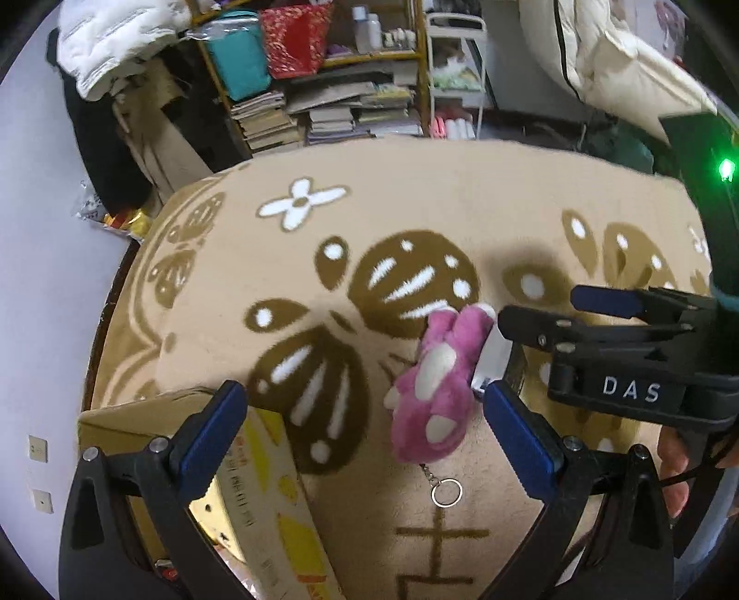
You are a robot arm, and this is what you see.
Distance of point (511, 447) from the lens?
A) 0.080 m
B) 0.113 m
A

From where this photo was taken, how far away is point (186, 441)?
A) 0.125 m
B) 0.067 m
C) 0.036 m
D) 0.020 m
B

How much more distant from the viewpoint is point (536, 273) than point (389, 466)?
A) 0.054 m
B) 0.107 m
C) 0.027 m
D) 0.014 m
A

Relative to the camera, is point (286, 378) nearer than point (148, 190)?
A) No
B) Yes
B

Please tell me the depth of point (519, 165) as seen from the camera.
A) 0.513 m
B) 0.327 m
C) 0.132 m
D) 0.208 m
B

